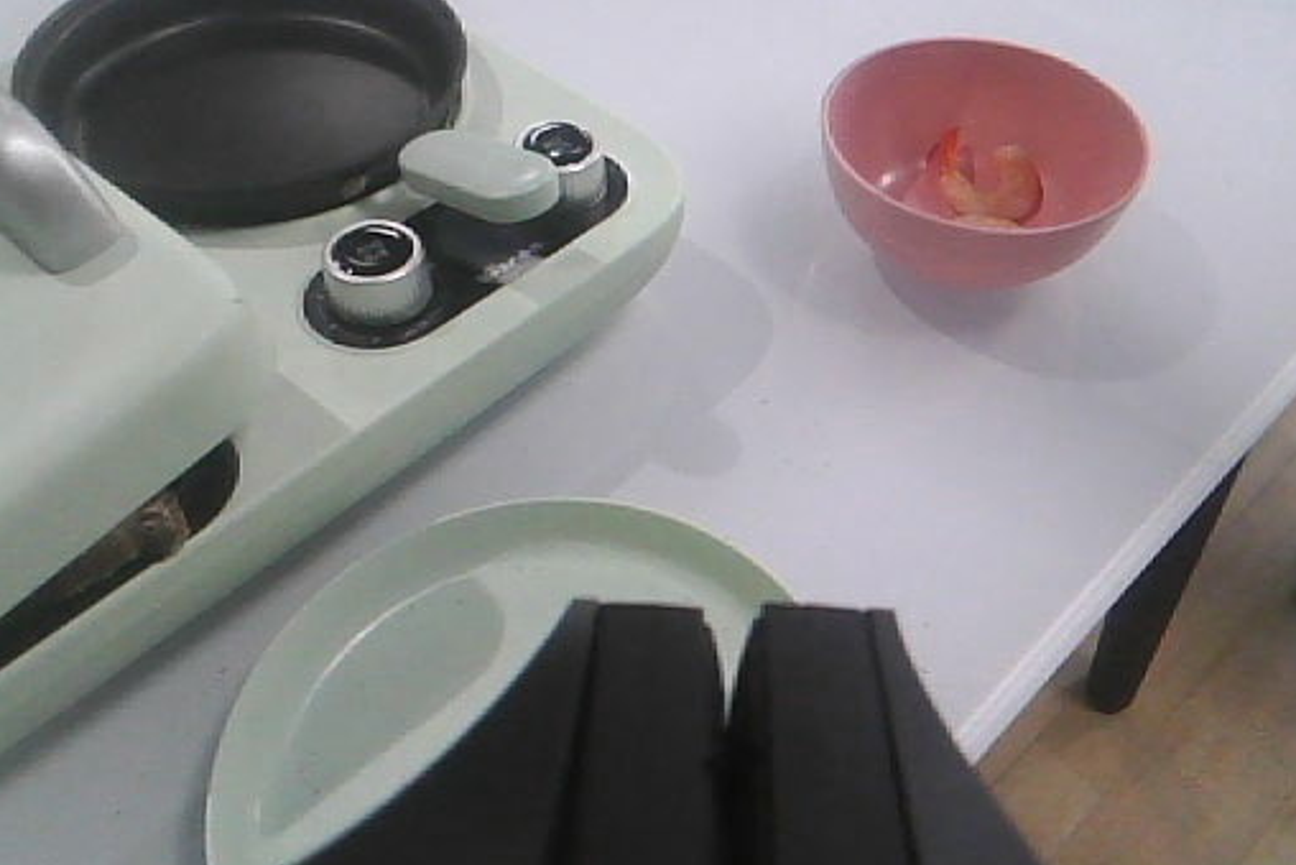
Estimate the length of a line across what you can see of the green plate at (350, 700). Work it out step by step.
Actual size ≈ 16.5 cm
Opposite edges: (212, 762), (726, 542)
Apparent size = sqrt((726 - 212)^2 + (762 - 542)^2) = 559 px
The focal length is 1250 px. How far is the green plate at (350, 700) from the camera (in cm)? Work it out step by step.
Depth = focal length * actual size / apparent size = 1250 * 16.5 / 559 = 36.9 cm
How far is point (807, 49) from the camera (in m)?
0.656
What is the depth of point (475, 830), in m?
0.078
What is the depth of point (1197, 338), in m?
0.525
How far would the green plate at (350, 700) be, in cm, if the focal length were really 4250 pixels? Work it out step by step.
Depth = focal length * actual size / apparent size = 4250 * 16.5 / 559 = 125.4 cm
